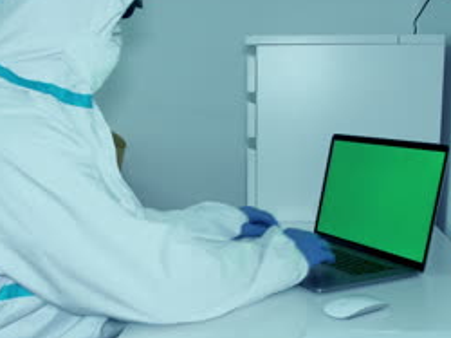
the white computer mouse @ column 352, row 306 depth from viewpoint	129 cm.
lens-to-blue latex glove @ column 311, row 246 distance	147 cm.
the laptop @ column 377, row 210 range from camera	159 cm.
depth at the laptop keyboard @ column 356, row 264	153 cm.
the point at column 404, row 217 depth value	152 cm.
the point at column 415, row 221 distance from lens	149 cm.
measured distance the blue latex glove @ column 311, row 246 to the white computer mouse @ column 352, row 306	20 cm.
